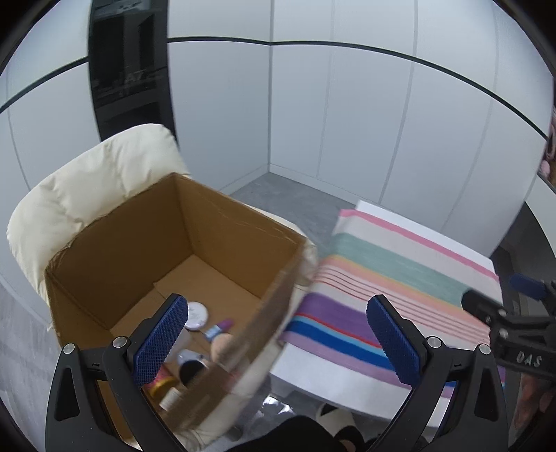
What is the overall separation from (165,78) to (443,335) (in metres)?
1.279

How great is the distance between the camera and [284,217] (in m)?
1.264

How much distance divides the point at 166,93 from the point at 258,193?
88.9 cm

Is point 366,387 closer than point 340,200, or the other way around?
point 366,387

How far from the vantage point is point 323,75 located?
0.974 m

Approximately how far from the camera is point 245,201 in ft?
4.495

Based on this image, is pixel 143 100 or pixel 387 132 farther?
pixel 387 132

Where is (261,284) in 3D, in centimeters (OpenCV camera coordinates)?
(-2.8, 9.1, 38.0)

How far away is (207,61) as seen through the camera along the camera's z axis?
77.0cm

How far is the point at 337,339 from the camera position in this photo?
1.032 feet

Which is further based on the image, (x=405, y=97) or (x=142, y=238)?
(x=405, y=97)

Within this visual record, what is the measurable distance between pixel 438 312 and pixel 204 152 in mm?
1224

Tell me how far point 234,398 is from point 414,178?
1.283m

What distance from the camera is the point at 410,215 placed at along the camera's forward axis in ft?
3.771

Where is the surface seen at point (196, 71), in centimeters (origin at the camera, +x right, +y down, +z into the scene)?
(-38.9, -79.0, 76.2)

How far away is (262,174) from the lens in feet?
5.348

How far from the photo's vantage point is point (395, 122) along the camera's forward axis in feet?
2.971

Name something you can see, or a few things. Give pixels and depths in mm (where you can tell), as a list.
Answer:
- purple cap (219, 329): 341 mm
- open cardboard box (222, 223): 339 mm
- cream padded chair (87, 195)
- dark-mouthed jar (190, 372): 267 mm
- gold-and-red bottle (162, 381): 229 mm
